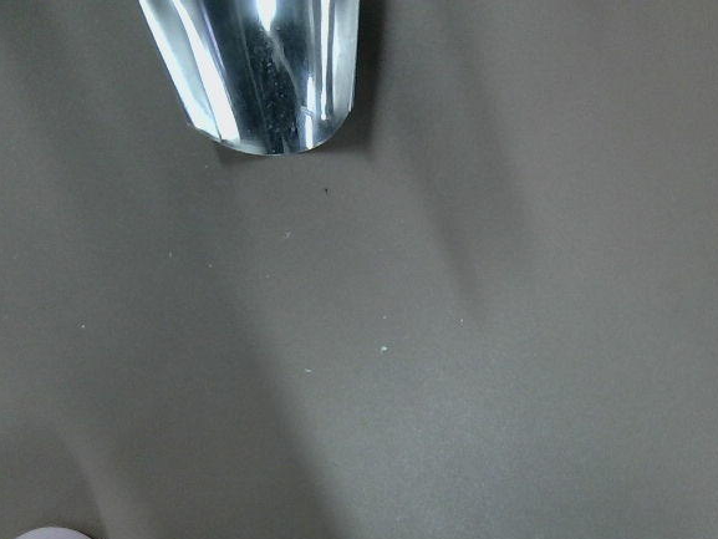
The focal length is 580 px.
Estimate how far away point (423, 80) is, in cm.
26.4
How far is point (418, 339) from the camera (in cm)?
28.1
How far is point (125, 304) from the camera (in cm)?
27.5
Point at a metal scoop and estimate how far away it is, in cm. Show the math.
Location: (251, 69)
Edge pixels: (171, 77), (355, 77)
Size in the image = 355 - 171 = 184 px
Physical size: about 7.6 cm
Depth = focal length * physical size / size in the image = 580 * 7.6 / 184 = 24.0 cm
